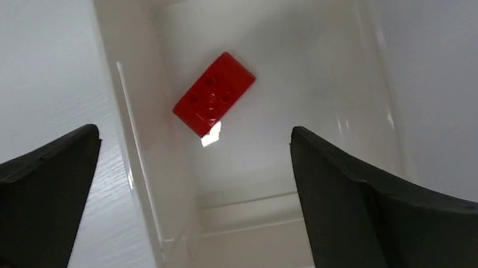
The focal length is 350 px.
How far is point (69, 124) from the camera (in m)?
0.289
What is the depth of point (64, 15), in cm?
28.4
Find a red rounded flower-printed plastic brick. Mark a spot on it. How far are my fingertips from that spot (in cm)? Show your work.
Where the fingertips would meet: at (193, 134), depth: about 14.9 cm
Red rounded flower-printed plastic brick: at (226, 80), depth: about 25.2 cm
Forward = object depth - fingertip depth = 25.2 - 14.9 = 10.3 cm
Right of the fingertips: about 2.0 cm
Down from the fingertips: about -2.5 cm
Distance = sqrt(forward^2 + right^2 + down^2) = sqrt(10.3^2 + 2.0^2 + (-2.5)^2) = 10.8 cm
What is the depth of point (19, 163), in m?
0.099
